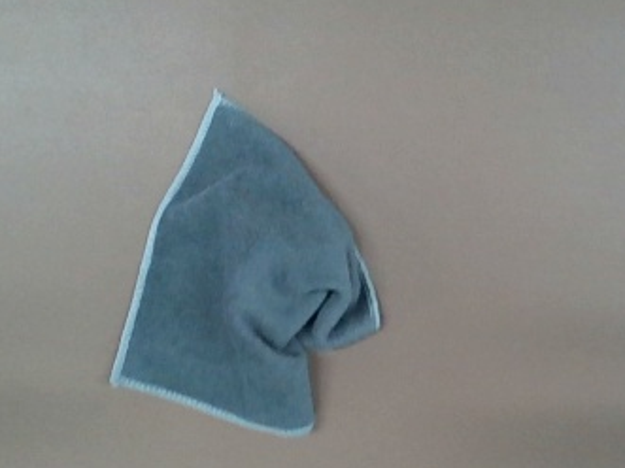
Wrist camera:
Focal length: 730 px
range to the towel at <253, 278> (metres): 0.493
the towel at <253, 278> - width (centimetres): 17.5
